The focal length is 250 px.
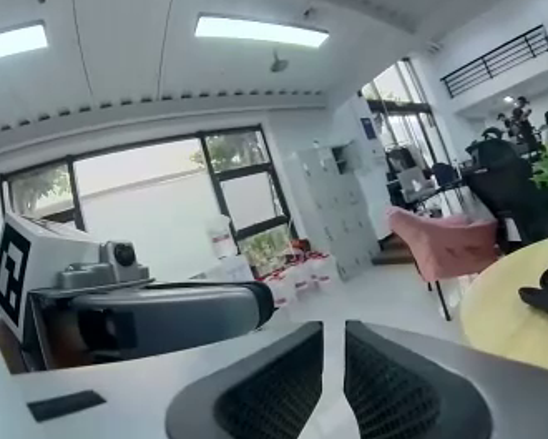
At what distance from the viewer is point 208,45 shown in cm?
215.7

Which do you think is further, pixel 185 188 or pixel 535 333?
pixel 185 188

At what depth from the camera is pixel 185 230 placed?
325.2cm

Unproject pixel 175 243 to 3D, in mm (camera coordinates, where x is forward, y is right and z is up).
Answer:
(3195, -1248, -308)

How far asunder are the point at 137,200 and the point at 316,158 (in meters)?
2.342

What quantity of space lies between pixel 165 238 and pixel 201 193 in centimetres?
73.5

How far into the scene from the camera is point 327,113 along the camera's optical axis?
404.9 centimetres

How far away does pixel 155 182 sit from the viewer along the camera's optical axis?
10.434 feet

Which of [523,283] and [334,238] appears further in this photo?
[334,238]

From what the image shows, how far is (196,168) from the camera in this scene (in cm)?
339.0

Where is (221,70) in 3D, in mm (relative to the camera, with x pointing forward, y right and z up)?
(2639, -659, 1670)

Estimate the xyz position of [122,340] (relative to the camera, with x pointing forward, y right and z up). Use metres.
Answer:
(0.121, -0.081, -0.062)

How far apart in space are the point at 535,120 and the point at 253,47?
25.952 feet

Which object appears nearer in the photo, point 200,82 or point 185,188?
point 200,82

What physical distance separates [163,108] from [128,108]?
407 millimetres

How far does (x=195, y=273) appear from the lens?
3.236m

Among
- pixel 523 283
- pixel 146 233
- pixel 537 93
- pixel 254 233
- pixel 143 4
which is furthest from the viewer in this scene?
pixel 537 93

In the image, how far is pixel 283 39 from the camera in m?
1.860

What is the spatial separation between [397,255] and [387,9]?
3014 mm

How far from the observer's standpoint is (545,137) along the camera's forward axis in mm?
2001

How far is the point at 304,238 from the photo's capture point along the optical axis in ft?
11.807

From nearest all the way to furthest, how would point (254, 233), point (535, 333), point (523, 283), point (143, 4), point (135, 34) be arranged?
point (535, 333) < point (523, 283) < point (143, 4) < point (135, 34) < point (254, 233)

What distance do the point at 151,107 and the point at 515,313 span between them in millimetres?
3487
